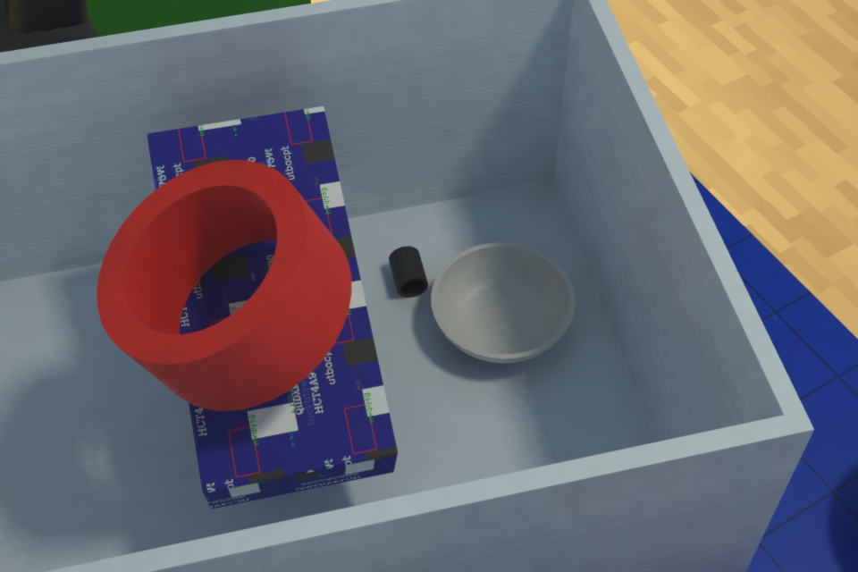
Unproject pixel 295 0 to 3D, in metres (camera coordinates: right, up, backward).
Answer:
(-0.145, 0.310, -1.319)

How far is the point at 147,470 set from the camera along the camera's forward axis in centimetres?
66.1

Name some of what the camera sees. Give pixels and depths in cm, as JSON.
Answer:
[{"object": "cap", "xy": [407, 272], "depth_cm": 71.7}]

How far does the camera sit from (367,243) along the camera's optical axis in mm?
755

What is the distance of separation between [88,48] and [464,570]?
1.063 feet

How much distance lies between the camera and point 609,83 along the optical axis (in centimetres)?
63.0

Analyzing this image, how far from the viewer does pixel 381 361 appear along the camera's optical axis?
2.303 feet

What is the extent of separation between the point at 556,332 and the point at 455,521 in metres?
0.240

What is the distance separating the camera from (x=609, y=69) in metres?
0.624

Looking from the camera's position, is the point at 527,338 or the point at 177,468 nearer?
the point at 177,468

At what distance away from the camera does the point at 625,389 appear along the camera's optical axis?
0.689 meters

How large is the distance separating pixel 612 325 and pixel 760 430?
0.233 metres

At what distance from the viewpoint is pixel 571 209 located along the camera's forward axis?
75.3cm

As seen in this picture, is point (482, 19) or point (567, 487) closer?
point (567, 487)

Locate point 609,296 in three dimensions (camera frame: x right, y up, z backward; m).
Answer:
(0.105, -0.006, -0.706)

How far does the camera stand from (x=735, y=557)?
22.50 inches

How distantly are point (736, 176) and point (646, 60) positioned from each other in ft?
0.890

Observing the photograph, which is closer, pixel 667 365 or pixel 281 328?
pixel 281 328
